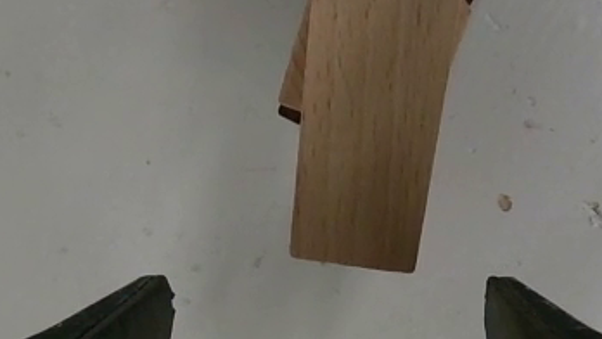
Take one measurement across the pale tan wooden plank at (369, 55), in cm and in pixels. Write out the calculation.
Physical size ≈ 2.4 cm
Endpoints: (307, 48), (449, 64)
Apparent size = sqrt((449 - 307)^2 + (64 - 48)^2) = 143 px
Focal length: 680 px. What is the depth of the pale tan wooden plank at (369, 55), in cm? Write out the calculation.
Distance from the camera = focal length * physical size / apparent size = 680 * 2.4 / 143 = 11.4 cm
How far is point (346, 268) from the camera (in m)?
0.214
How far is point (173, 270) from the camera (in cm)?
21.9
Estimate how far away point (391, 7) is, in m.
0.111
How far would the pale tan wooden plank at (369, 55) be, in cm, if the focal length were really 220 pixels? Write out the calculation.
Distance from the camera = focal length * physical size / apparent size = 220 * 2.4 / 143 = 3.7 cm
